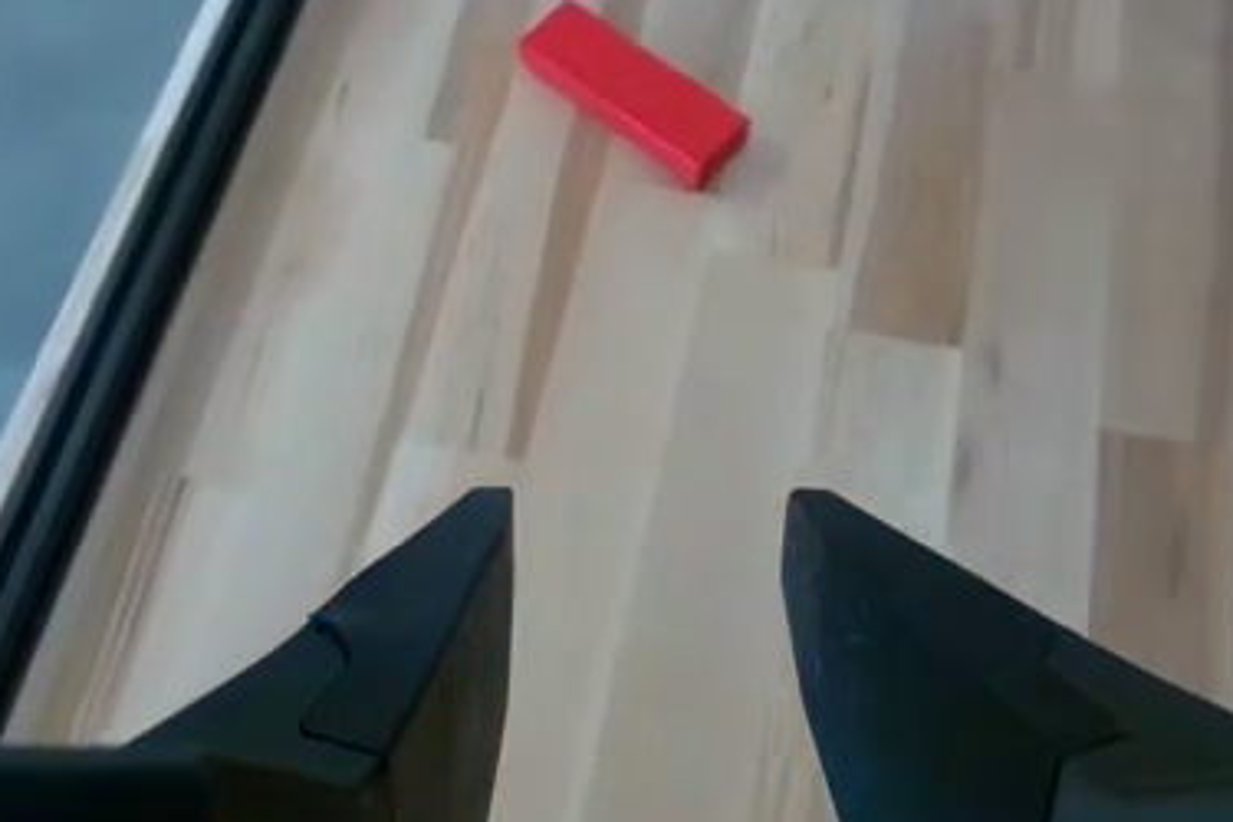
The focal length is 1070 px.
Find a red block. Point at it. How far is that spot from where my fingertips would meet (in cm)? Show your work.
Where the fingertips would meet: at (668, 544), depth ≈ 11.0 cm
Red block: at (580, 54), depth ≈ 40.2 cm
Forward = object depth − fingertip depth = 40.2 − 11.0 = 29.2 cm
Right of the fingertips ≈ -0.6 cm
Down from the fingertips ≈ -13.4 cm
Total distance = √(forward² + right² + down²) = √(29.2² + (-0.6)² + (-13.4)²) = 32.1 cm
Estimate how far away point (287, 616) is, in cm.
34.1
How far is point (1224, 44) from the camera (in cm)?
39.2
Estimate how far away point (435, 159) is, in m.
0.41
